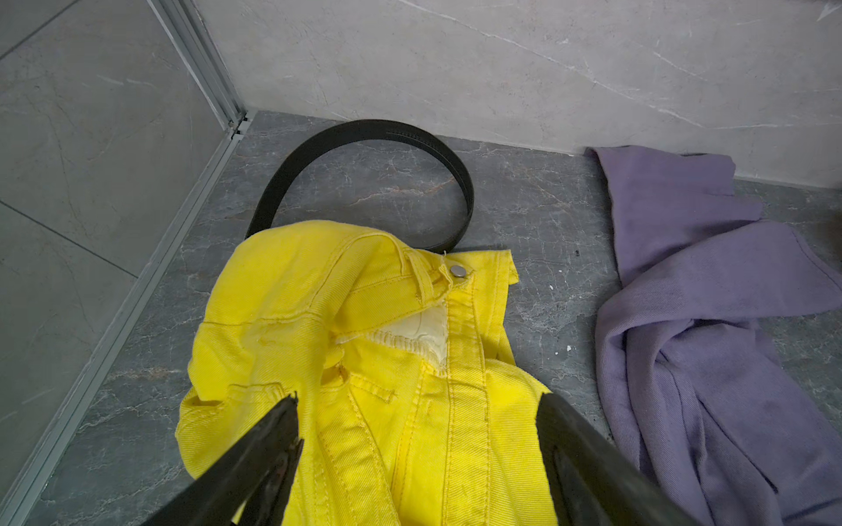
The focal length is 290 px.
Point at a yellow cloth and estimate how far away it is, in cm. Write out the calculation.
Location: (343, 318)
Edges: (189, 372), (526, 374)
Span in the image = sqrt((526 - 189)^2 + (374 - 372)^2) = 337 px
Real span ≈ 29.3 cm
Depth = focal length * real span / span in the image = 290 * 29.3 / 337 = 25.2 cm
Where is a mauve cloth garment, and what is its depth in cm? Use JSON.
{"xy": [717, 426], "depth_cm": 28.6}
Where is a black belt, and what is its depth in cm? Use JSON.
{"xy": [358, 130], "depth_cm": 45.3}
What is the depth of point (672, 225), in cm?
38.6
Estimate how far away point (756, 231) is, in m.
0.385
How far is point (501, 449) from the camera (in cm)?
24.9
